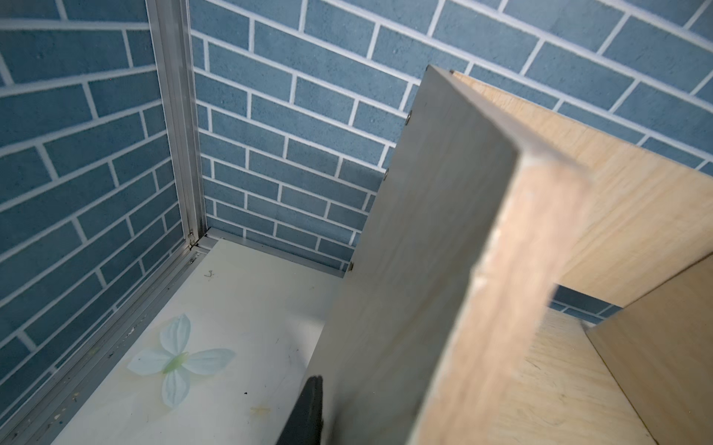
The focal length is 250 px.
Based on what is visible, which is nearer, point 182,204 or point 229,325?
point 229,325

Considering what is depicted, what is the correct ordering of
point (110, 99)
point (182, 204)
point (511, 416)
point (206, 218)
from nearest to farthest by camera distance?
point (511, 416), point (110, 99), point (182, 204), point (206, 218)

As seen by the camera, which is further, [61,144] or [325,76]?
[325,76]

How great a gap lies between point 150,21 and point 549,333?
1.709 ft

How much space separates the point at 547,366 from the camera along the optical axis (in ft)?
0.570

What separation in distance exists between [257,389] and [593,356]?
1.162 feet

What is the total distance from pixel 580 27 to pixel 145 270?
0.686 meters

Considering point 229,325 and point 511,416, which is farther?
point 229,325

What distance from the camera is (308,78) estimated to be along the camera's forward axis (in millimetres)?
346

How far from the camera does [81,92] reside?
0.845ft

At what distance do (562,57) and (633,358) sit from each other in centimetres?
30.5

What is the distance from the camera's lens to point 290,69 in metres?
0.343

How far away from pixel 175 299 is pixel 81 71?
283 millimetres

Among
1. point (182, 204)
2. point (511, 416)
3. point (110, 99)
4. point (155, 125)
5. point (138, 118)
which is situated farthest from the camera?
point (182, 204)

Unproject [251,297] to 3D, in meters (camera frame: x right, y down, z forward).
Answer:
(-0.167, 0.105, 0.416)

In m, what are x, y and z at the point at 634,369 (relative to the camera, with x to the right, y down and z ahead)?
(0.201, 0.092, 0.176)

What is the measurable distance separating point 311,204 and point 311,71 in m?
0.199

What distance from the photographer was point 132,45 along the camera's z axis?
295 mm

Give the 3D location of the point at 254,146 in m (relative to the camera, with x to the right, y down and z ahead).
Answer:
(-0.160, -0.131, 0.413)

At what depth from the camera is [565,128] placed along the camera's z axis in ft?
0.466

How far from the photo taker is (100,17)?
10.05 inches

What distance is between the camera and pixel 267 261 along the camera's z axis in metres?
0.481

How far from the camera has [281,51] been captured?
0.333 metres
